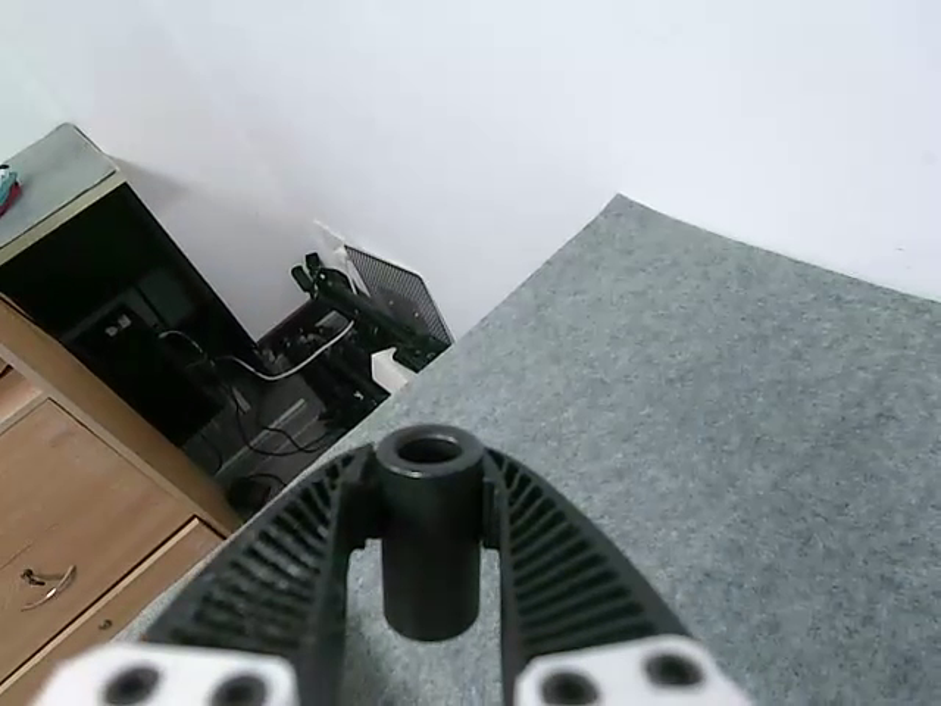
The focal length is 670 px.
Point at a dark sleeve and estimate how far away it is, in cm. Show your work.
Pixel: (431, 552)
Edge pixels: (433, 424), (433, 640)
Size in pixels = 640 - 424 = 216 px
Physical size: about 4.3 cm
Depth = focal length * physical size / size in pixels = 670 * 4.3 / 216 = 13.3 cm
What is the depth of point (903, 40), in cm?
33.4
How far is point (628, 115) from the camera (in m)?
0.523
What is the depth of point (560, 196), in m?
0.652
